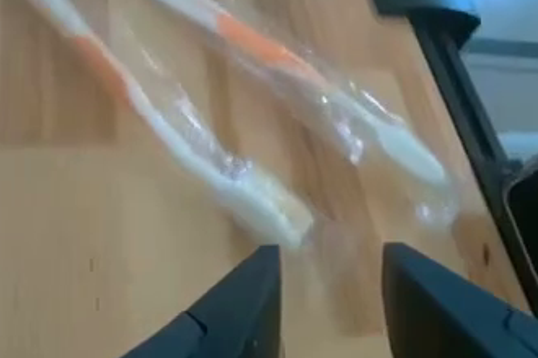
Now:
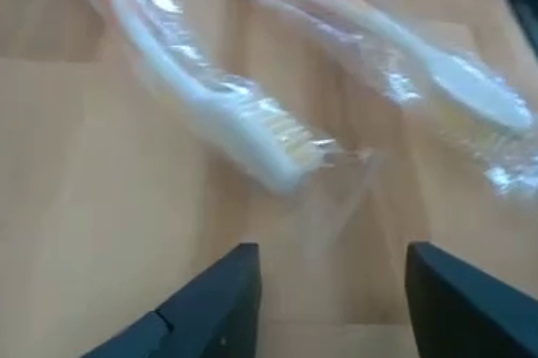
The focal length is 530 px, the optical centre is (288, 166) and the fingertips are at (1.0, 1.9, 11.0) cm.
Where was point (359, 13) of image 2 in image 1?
[323, 88]
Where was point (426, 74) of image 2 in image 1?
[376, 141]
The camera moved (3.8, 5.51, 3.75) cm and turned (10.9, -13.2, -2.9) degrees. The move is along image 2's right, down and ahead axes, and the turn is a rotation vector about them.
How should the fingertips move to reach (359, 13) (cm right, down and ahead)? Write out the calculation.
Match in image 1: (323, 88)
Lens distortion: small
Corrected for the turn = (323, 88) rotated by (-10.9, 13.2, 2.9) degrees = (451, 194)
Shift in y = 194 - 13 = 181 px
Pixels from centre = 194 - 166 = 28 px
Depth = (focal length · move down - pixels from centre · move ahead) / shift = (530 · 5.51 - 28 · 3.75) / 181 = (2920.3 - 105) / 181 = 2815.3 / 181 = 15.6 cm
Right of the camera = (x - centre x) · depth / focal length = (359 - 288) · 15.6 / 530 = 2.1 cm
Down from the camera = (y - centre y) · depth / focal length = (13 - 166) · 15.6 / 530 = -4.5 cm
From the fingertips = (right, down, depth) - fingertips = (2.1, -4.5, 15.6) - (1.0, 1.9, 11.0) = (1.1, -6.4, 4.6) cm
If I closed now, would that point be between the fingertips? no
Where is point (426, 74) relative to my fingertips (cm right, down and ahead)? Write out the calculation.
Match in image 1: (376, 141)
Lens distortion: small
Corrected for the turn = (376, 141) rotated by (-10.9, 13.2, 2.9) degrees = (510, 253)
Shift in y = 253 - 74 = 179 px
Pixels from centre = 253 - 166 = 87 px
Depth = (focal length · move down - pixels from centre · move ahead) / shift = (530 · 5.51 - 87 · 3.75) / 179 = (2920.3 - 326.25) / 179 = 2594.05 / 179 = 14.5 cm
Right of the camera = (x - centre x) · depth / focal length = (426 - 288) · 14.5 / 530 = 3.8 cm
Down from the camera = (y - centre y) · depth / focal length = (74 - 166) · 14.5 / 530 = -2.5 cm
From the fingertips = (right, down, depth) - fingertips = (3.8, -2.5, 14.5) - (1.0, 1.9, 11.0) = (2.8, -4.4, 3.5) cm
If I closed now, would that point be between the fingertips? no
